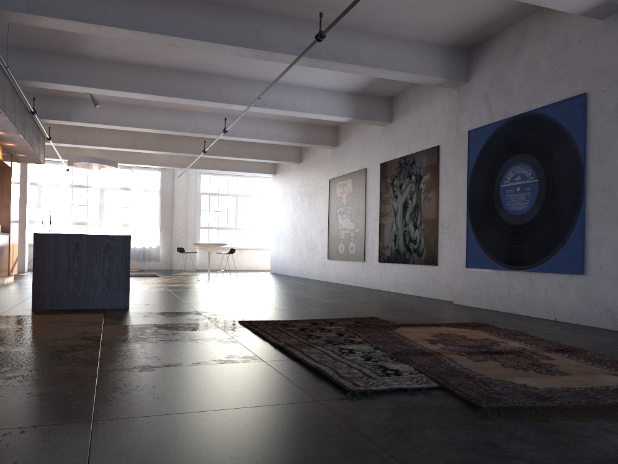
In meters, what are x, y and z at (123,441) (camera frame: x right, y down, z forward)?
(-0.76, 0.86, 2.27)

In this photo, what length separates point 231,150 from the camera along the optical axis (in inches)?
633

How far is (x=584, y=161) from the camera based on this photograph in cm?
628

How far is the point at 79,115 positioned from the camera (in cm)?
1208

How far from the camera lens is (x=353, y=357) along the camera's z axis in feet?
13.2

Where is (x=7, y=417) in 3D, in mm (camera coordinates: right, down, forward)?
(-1401, 862, 2592)

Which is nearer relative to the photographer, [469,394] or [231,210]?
[469,394]

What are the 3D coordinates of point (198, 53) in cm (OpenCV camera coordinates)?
(-179, -289, 905)

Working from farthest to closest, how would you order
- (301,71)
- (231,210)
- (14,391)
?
(231,210) > (301,71) > (14,391)

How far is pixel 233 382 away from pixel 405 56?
6294mm

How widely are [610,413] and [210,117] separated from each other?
11.6 meters

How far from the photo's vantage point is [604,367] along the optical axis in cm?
372

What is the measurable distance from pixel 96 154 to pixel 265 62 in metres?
10.1

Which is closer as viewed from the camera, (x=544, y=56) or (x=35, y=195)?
(x=544, y=56)

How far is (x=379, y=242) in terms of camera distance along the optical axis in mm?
11674

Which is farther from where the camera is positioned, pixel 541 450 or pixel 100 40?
pixel 100 40

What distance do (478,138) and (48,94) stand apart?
8890 mm

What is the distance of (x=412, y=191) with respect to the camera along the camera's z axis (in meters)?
10.4

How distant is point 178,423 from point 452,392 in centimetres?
154

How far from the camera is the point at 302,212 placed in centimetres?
1657

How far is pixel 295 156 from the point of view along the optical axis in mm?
16730

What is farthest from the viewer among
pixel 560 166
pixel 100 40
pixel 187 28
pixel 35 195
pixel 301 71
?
pixel 35 195

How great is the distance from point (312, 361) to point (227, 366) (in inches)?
23.1
